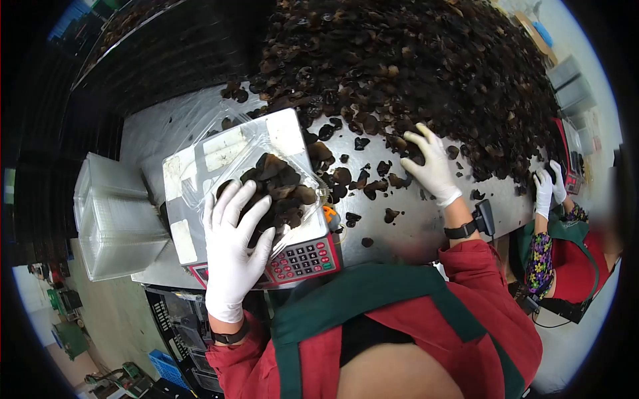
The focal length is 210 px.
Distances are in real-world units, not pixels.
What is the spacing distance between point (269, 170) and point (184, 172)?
18.7cm

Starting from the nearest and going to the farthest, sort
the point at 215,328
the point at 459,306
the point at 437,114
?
1. the point at 459,306
2. the point at 215,328
3. the point at 437,114

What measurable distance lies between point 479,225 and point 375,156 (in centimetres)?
26.5

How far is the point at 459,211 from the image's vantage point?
1.042 ft

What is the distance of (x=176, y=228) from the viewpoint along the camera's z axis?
1.054 ft

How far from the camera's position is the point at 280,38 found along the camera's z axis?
357 mm

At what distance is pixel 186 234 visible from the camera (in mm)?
318

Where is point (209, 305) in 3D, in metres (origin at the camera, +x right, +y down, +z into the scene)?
(-0.151, 0.156, 0.231)

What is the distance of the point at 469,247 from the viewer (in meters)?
0.292

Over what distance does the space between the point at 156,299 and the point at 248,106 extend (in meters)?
0.702

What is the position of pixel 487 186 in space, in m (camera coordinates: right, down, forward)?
(0.452, -0.023, 0.400)

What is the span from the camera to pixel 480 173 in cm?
38.8

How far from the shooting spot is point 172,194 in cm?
32.7

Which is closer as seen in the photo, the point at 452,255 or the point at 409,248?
the point at 452,255

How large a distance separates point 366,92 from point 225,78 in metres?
0.356

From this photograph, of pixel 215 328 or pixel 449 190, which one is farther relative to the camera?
pixel 449 190

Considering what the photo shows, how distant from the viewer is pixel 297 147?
1.042 feet

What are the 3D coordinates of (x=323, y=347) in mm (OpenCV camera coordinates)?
(8, 176, 189)

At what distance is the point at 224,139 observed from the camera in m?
0.325

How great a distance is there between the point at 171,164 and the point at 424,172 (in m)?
0.499

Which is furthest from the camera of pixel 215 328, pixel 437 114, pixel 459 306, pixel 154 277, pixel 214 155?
pixel 154 277

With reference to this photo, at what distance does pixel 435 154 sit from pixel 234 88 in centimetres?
48.7

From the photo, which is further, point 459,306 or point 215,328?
point 215,328
